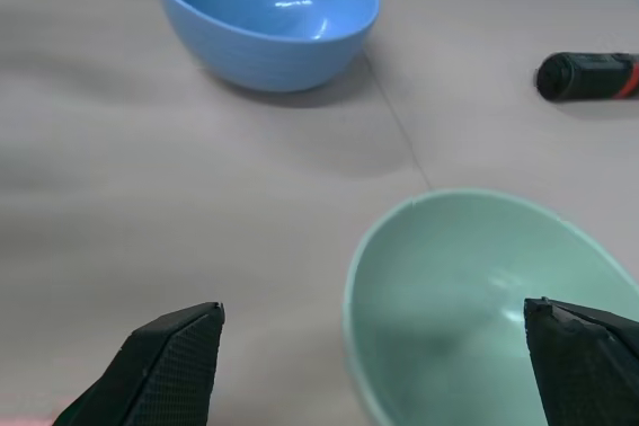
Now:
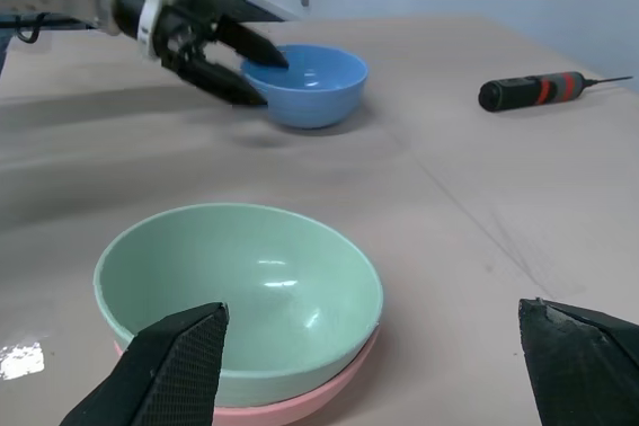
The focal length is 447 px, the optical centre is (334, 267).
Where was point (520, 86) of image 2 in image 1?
[602, 69]
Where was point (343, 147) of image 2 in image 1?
[319, 134]
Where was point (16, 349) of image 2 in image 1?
out of view
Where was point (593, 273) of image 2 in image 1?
out of view
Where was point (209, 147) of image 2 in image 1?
[90, 99]
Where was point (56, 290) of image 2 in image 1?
out of view
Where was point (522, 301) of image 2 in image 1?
on the gripper
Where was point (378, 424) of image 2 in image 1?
out of view
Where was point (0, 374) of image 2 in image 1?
out of view
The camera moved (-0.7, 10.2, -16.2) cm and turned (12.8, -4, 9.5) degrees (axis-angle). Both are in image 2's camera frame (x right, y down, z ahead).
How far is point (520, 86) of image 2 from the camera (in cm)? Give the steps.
Match in image 1: (602, 69)
Lens distortion: small
Without the rotation = (602, 69) rotated by (-12.8, 4, -9.5) degrees = (595, 132)
Disparity in x = 595 - 520 = 75 px
Pixels from centre = 595 - 334 = 261 px
Depth = (focal length · move right - pixels from centre · move ahead) / disparity = (447 · (-0.7) - 261 · (-16.2)) / 75 = (-312.9 - (-4228.2)) / 75 = 3915.3 / 75 = 52.2 cm
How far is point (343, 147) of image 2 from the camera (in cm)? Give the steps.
Match in image 1: (319, 134)
Lens distortion: small
Without the rotation = (319, 134) rotated by (-12.8, 4, -9.5) degrees = (337, 239)
Disparity in y = 239 - 147 = 92 px
Pixels from centre = 239 - 267 = -28 px
Depth = (focal length · move down - pixels from centre · move ahead) / disparity = (447 · 10.2 - (-28) · (-16.2)) / 92 = (4559.4 - 453.6) / 92 = 4105.8 / 92 = 44.6 cm
